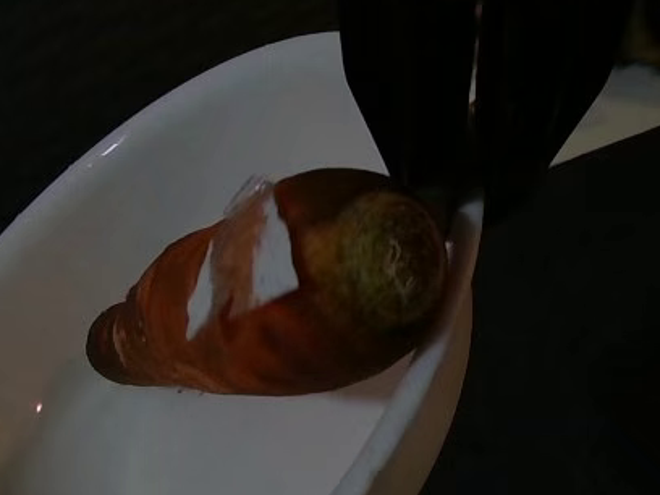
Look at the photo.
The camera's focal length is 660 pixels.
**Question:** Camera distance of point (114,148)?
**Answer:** approx. 0.192 meters

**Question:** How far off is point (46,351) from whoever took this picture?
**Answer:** approx. 0.196 meters

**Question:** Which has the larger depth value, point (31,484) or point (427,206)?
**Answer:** point (31,484)

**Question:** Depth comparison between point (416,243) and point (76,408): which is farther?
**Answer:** point (76,408)

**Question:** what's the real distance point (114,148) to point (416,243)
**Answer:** approx. 0.135 meters

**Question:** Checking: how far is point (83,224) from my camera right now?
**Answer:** approx. 0.198 meters

